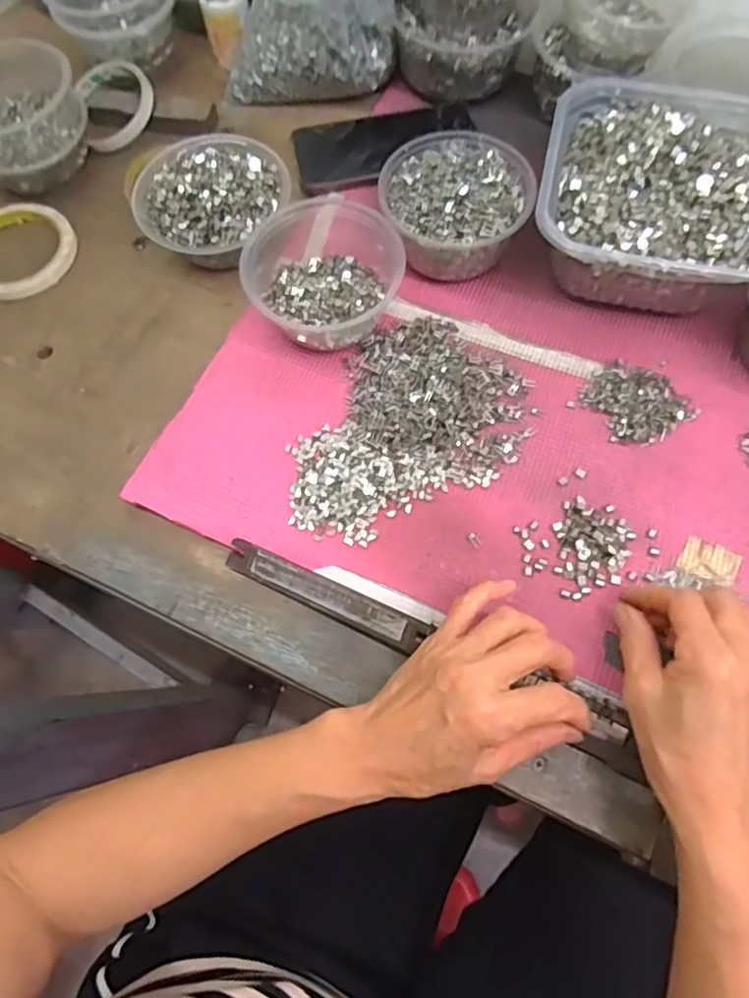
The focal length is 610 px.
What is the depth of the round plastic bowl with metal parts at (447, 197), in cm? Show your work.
Edges: (378, 200), (536, 200)
Physical span ≈ 12.5 cm
Span in the image = 536 − 378 = 158 px
Distance from the camera = focal length × physical span / span in the image = 610 × 12.5 / 158 = 48.3 cm
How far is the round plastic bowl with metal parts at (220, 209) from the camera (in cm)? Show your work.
Edges: (129, 197), (291, 197)
Physical span ≈ 13.3 cm
Span in the image = 291 − 129 = 162 px
Distance from the camera = focal length × physical span / span in the image = 610 × 13.3 / 162 = 50.1 cm
